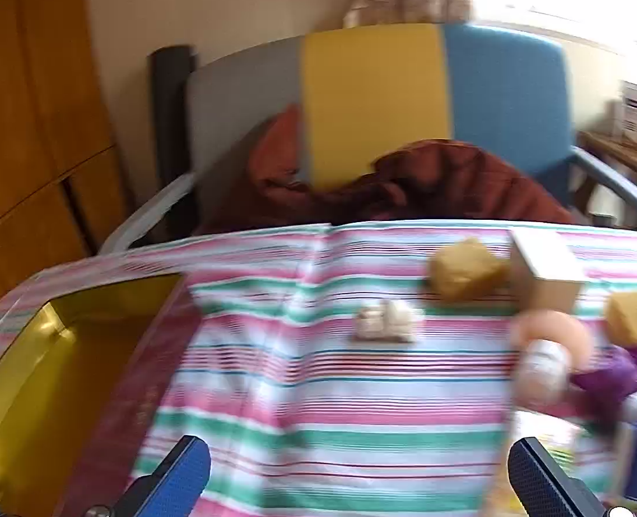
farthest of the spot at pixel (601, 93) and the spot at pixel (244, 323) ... spot at pixel (601, 93)
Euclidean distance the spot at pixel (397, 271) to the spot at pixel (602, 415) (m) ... 0.25
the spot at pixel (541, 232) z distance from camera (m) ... 0.31
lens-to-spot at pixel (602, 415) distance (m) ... 0.18
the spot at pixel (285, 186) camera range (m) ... 0.76
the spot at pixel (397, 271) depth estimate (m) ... 0.37
